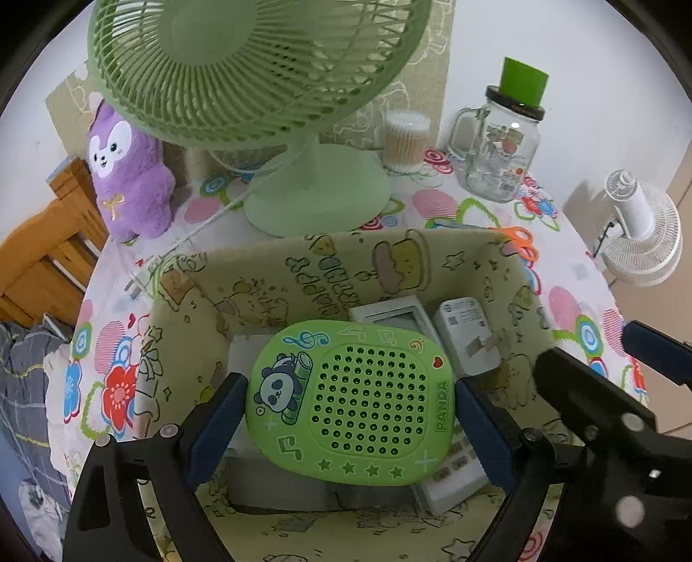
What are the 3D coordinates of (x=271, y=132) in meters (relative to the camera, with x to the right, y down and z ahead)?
(-0.052, -0.112, 0.145)

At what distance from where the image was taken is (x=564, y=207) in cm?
51.0

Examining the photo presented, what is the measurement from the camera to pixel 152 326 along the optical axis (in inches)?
4.09

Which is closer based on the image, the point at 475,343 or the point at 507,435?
the point at 507,435

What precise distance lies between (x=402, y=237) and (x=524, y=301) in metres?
0.072

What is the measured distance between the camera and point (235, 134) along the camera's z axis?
5.38 inches

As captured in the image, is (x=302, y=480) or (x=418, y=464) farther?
(x=302, y=480)

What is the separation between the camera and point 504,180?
0.255 meters

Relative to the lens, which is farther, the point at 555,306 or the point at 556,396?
the point at 555,306

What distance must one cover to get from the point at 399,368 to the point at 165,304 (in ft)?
0.395

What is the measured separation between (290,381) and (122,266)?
0.321m

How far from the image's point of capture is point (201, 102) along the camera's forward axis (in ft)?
0.332

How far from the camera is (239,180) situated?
318 millimetres

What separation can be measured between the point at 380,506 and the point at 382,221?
10.00 inches

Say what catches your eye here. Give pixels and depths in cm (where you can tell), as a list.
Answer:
- yellow fabric storage box [259,276]: 13.8 cm
- white remote control [391,313]: 15.0 cm
- white plug adapter [469,330]: 14.0 cm
- purple plush toy [127,173]
- green panda speaker [352,397]: 10.6 cm

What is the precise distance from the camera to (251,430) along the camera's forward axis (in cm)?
9.8

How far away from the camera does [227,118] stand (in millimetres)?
116

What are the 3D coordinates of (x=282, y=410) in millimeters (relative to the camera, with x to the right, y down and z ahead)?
(-28, 45, 102)
